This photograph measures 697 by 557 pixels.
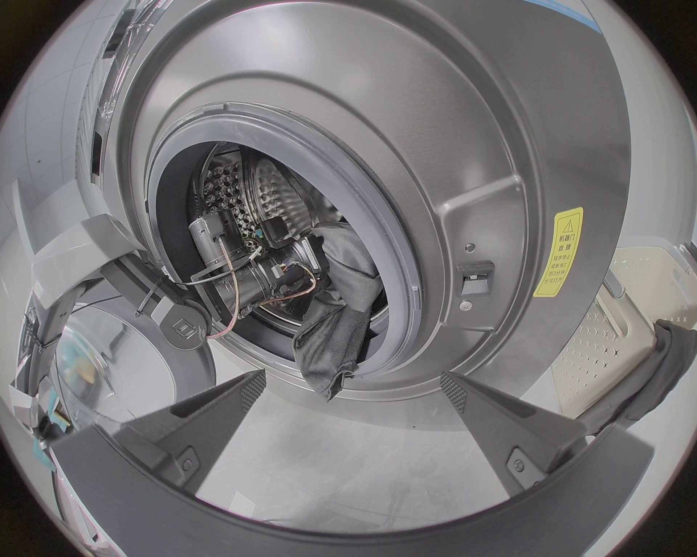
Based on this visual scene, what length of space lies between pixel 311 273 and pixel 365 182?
0.594ft

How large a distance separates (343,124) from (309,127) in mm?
16

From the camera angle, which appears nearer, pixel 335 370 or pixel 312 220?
pixel 335 370

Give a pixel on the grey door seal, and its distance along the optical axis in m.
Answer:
(403,254), 0.097 m

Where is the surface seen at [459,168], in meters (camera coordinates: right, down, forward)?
(0.047, -0.047, 0.067)

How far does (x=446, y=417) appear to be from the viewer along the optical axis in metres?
0.255

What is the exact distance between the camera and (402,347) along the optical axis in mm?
152

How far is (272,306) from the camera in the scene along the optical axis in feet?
1.114

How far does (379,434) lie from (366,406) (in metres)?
0.173

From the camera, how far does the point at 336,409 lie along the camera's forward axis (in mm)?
384

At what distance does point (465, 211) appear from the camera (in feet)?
0.254

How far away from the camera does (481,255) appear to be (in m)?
0.087

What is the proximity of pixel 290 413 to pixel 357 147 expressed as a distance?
64.1cm

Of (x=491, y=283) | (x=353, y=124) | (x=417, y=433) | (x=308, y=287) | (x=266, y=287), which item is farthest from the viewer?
(x=417, y=433)

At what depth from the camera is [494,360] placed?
0.129 m

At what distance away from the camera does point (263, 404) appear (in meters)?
0.522

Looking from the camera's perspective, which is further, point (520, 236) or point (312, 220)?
point (312, 220)

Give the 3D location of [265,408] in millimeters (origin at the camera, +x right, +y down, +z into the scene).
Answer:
(-271, 422, 507)
